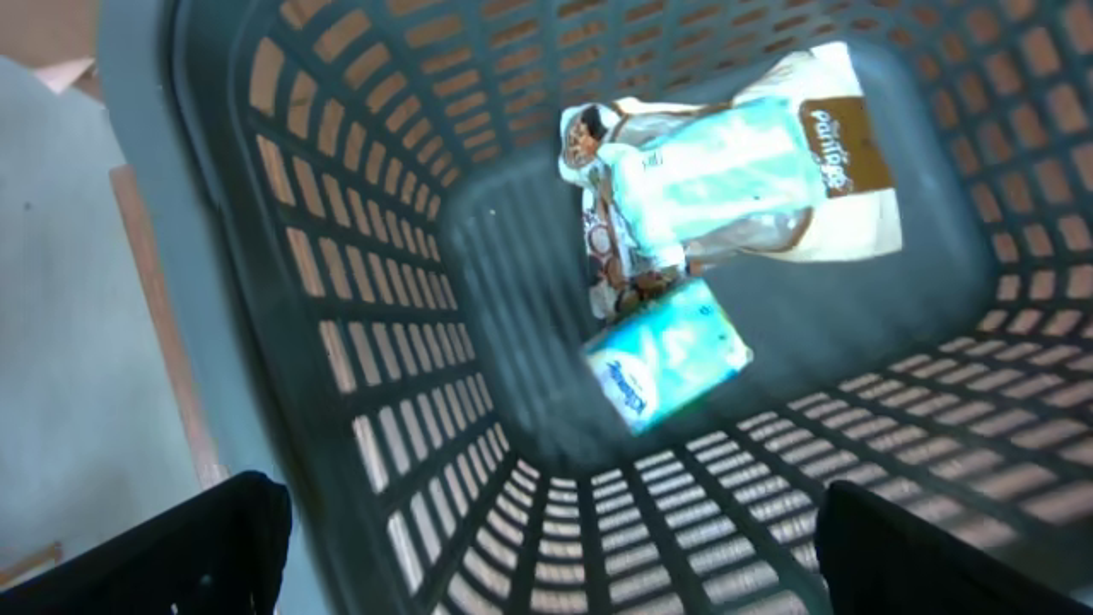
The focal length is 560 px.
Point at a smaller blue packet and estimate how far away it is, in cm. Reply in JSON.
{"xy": [672, 356], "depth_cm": 28.0}
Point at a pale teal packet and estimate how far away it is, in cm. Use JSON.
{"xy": [709, 171], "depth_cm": 34.2}
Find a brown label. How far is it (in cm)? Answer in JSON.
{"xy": [835, 154], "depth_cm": 36.9}
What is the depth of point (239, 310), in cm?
15.1
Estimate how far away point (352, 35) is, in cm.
21.7
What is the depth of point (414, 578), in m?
0.179
